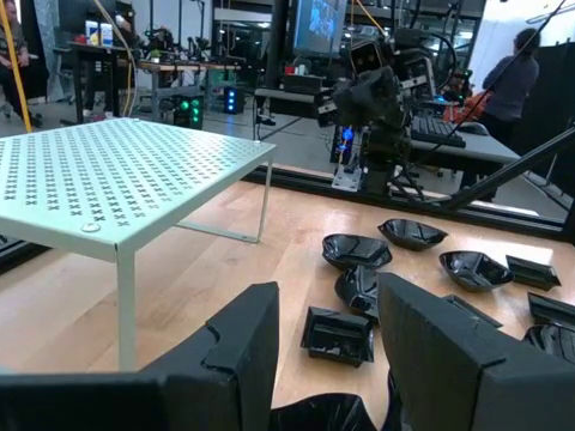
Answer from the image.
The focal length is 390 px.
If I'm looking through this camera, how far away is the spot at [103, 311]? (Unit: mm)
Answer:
358 mm
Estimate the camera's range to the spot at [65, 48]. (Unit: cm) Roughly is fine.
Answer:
365 cm
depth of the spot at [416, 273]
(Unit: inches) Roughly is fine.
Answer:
20 in
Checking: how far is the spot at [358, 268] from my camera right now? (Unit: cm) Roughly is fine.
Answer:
44 cm
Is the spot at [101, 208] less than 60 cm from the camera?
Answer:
yes
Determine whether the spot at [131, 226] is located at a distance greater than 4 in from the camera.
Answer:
yes
